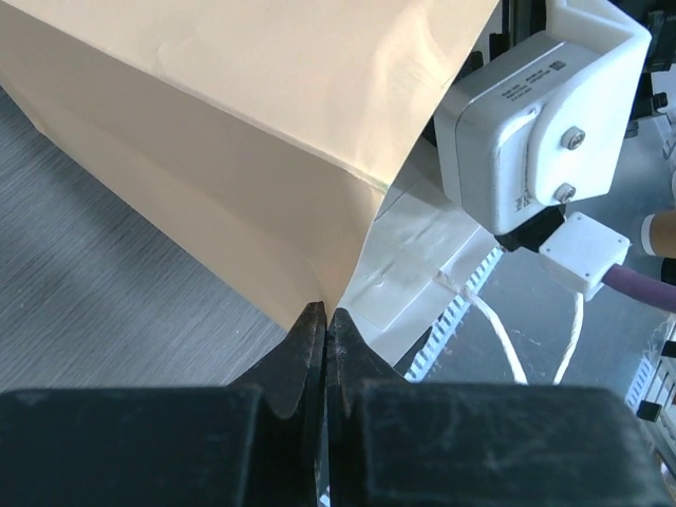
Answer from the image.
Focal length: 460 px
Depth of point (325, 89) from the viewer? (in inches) 4 in.
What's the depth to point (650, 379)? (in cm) 70 cm.
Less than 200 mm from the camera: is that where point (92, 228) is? Nope.
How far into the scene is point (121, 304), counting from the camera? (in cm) 31 cm.
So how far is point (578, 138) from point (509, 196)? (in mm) 21 mm.
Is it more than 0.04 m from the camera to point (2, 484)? Nope.
